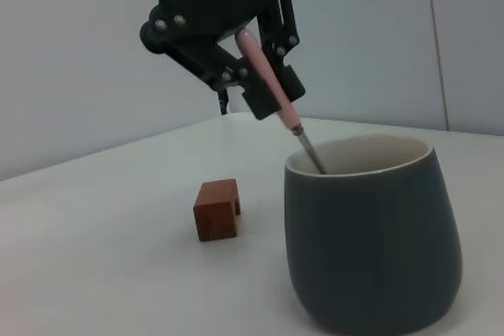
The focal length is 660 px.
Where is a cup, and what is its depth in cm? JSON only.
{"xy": [373, 248], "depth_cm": 34.4}
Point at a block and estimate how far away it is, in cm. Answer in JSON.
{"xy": [216, 209], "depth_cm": 54.2}
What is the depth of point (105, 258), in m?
0.542
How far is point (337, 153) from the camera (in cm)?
40.9
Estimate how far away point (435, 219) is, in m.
0.351
